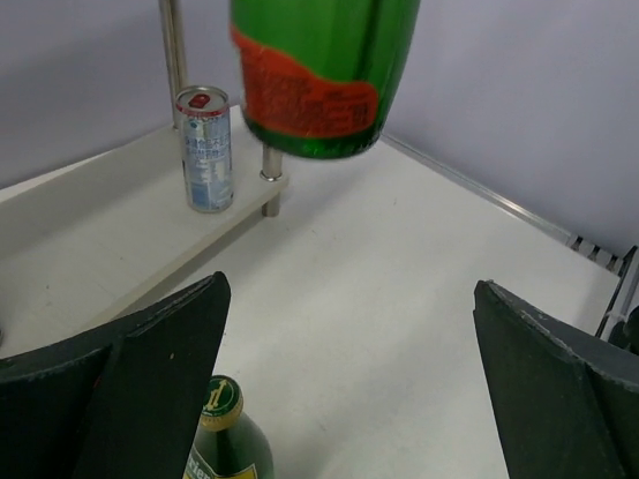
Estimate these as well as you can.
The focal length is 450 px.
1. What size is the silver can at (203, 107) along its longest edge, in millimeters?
That's around 137 mm.
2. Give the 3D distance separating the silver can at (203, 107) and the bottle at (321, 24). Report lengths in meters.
Roughly 0.337 m.
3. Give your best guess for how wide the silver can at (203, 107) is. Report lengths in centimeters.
Something like 4.7 cm.
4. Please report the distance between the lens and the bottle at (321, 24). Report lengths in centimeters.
Looks like 14.1 cm.
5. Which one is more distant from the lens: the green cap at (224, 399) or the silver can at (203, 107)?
It's the silver can.
